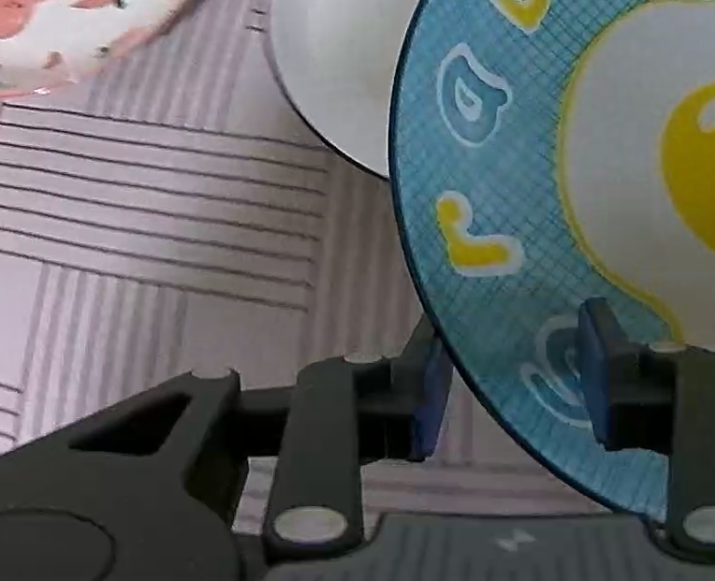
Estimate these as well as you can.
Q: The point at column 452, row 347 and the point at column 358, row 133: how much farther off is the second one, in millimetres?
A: Approx. 168 mm.
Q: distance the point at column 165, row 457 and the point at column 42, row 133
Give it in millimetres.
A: Approx. 307 mm.
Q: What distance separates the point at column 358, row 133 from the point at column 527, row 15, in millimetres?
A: Approx. 145 mm.
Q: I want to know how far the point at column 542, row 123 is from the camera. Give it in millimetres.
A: Approx. 170 mm.
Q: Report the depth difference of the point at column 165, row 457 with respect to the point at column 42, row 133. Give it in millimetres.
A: Approx. -254 mm.
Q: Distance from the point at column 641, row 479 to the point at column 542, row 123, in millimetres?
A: Approx. 91 mm.
